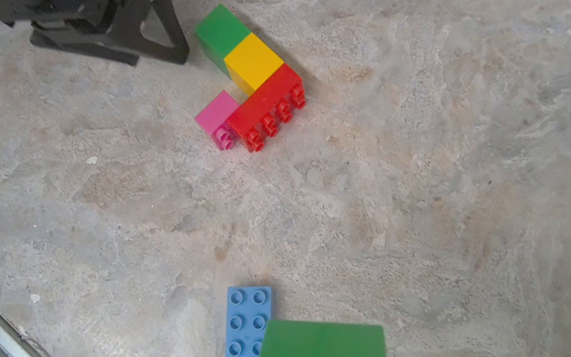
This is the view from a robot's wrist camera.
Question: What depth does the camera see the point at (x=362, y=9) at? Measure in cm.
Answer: 38.4 cm

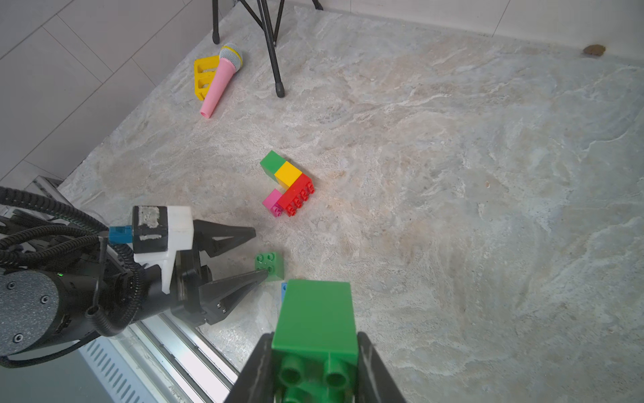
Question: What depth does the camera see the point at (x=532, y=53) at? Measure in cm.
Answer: 43.0 cm

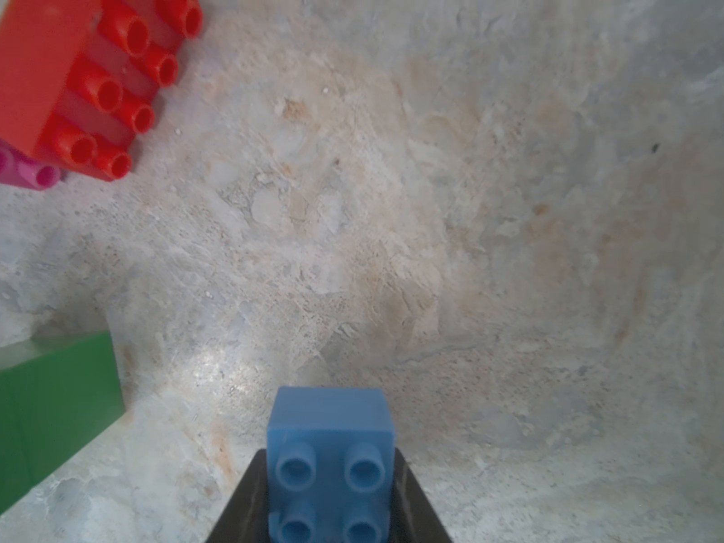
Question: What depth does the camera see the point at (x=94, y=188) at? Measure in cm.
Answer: 10.0 cm

